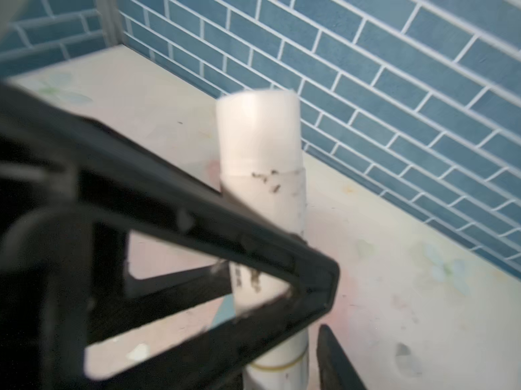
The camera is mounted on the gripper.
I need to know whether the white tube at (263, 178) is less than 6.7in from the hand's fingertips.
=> Yes
